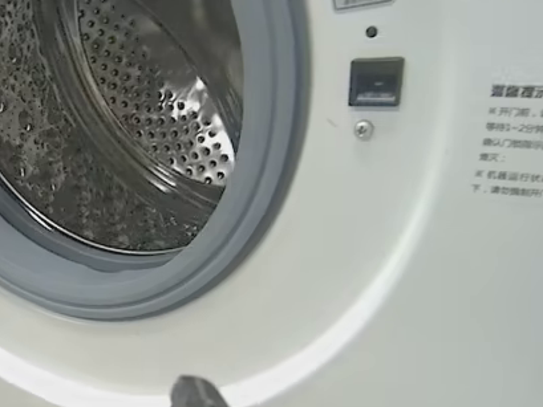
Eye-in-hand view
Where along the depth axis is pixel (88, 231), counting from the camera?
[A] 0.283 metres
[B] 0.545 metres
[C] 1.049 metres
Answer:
B
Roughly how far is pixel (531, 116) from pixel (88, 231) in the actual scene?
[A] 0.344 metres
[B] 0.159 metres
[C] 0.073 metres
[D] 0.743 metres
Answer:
A
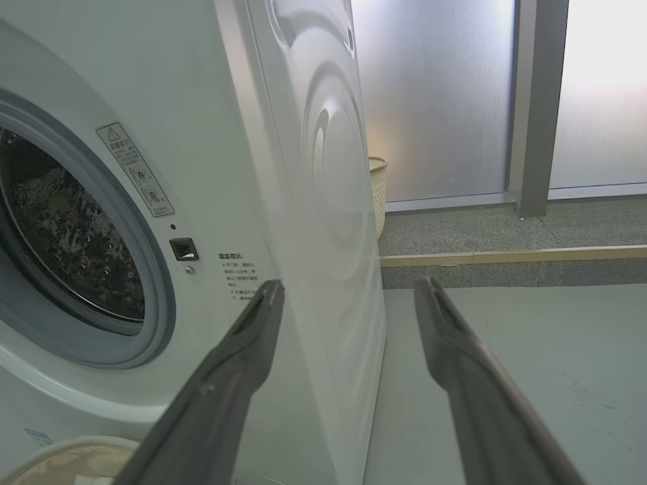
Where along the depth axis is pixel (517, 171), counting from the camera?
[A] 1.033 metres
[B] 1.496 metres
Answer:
A
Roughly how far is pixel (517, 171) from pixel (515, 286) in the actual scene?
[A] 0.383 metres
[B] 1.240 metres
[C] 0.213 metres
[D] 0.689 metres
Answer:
A
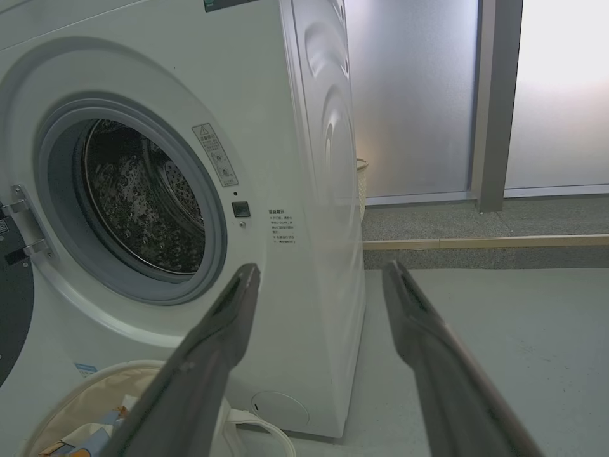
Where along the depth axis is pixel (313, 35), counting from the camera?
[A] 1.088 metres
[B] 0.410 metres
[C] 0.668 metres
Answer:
B
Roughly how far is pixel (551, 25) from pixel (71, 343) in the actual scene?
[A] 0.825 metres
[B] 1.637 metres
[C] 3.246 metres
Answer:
B
